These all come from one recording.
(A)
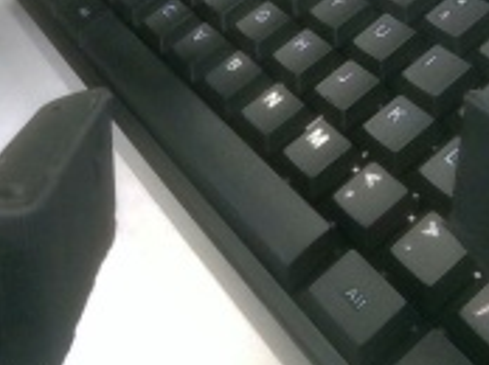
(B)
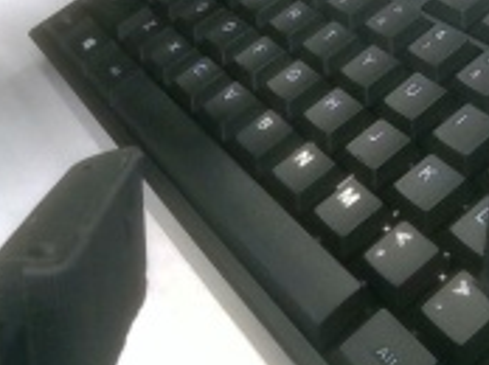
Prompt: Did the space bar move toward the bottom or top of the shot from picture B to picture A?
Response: top

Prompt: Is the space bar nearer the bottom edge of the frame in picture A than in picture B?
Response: no

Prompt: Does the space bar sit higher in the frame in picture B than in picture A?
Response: no

